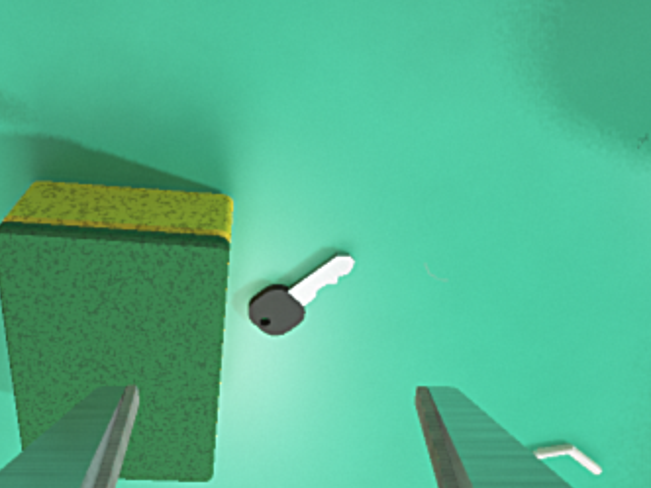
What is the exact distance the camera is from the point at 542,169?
188 mm

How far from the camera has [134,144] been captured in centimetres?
16.8

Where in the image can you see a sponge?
(118, 314)

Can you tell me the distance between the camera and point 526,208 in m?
0.20

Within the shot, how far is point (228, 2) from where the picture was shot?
0.15 meters

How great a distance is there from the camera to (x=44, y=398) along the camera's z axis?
6.90 inches

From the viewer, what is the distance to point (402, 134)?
0.18m

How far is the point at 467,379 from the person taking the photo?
0.23m

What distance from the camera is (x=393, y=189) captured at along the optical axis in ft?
0.61

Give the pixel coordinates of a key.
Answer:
[295,296]
